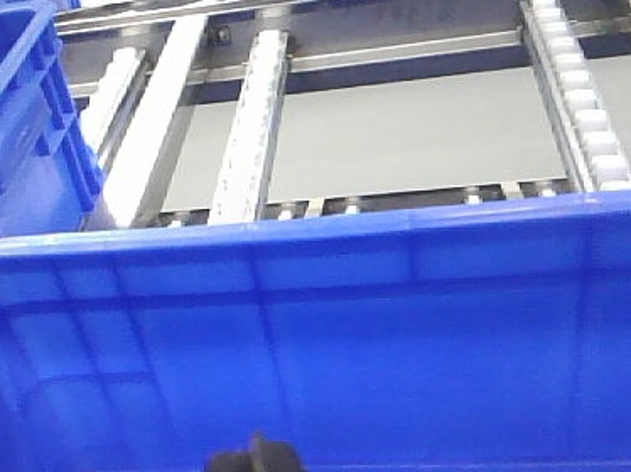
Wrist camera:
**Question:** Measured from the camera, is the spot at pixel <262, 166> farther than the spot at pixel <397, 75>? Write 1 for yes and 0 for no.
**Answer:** 0

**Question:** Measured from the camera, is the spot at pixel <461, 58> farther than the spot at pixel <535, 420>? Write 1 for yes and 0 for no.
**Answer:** 1

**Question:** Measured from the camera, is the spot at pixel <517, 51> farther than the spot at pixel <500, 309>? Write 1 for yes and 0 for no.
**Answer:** 1

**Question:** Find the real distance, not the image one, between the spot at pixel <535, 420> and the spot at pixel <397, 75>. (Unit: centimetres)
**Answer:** Best guess: 61.5 cm.

